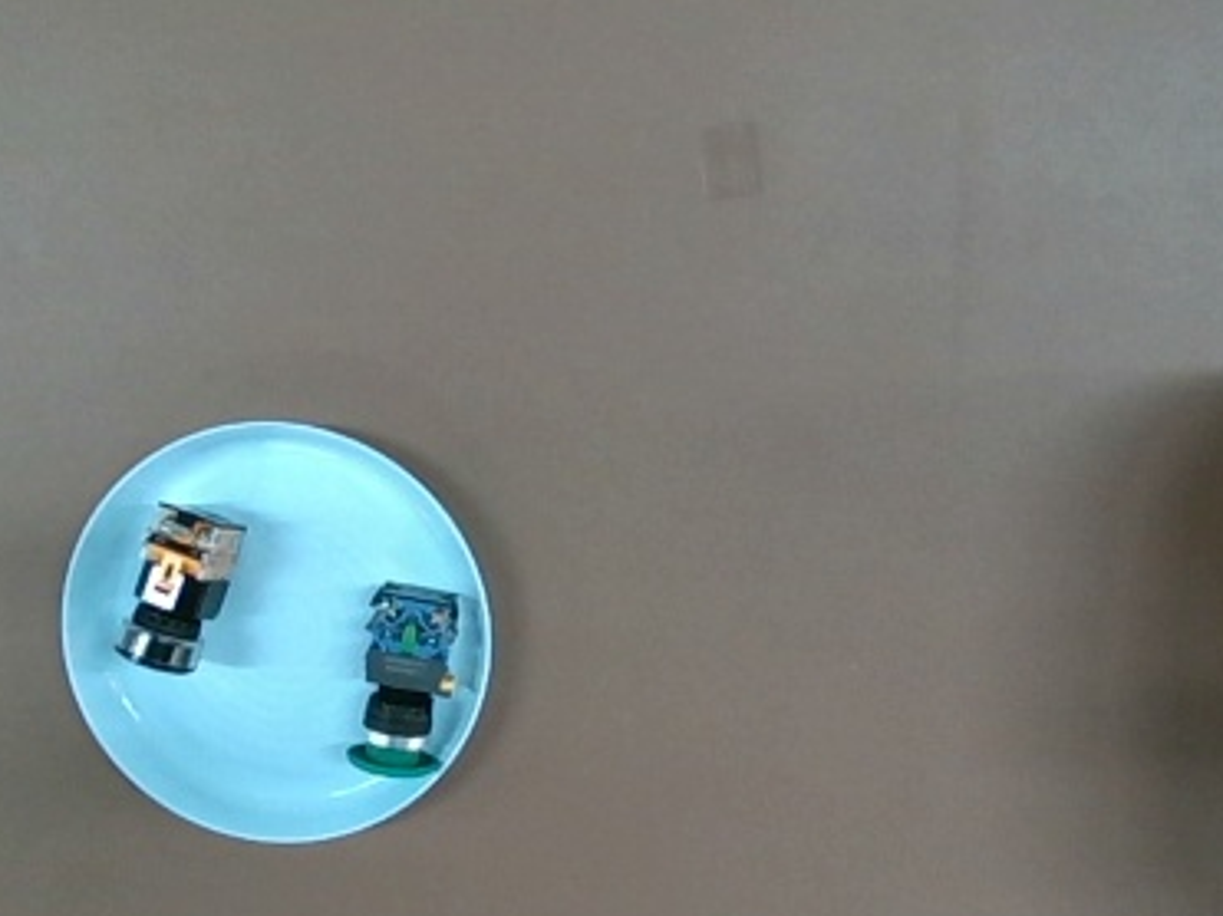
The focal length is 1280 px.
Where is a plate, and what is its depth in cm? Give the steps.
Pixel: (238, 743)
Endpoints: (64, 632), (489, 632)
Span in pixels = 489 - 64 = 425 px
Actual span ≈ 18.1 cm
Depth = focal length · actual span / span in pixels = 1280 · 18.1 / 425 = 54.5 cm
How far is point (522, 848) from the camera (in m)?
0.57
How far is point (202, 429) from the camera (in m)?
0.54
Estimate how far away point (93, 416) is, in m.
0.55
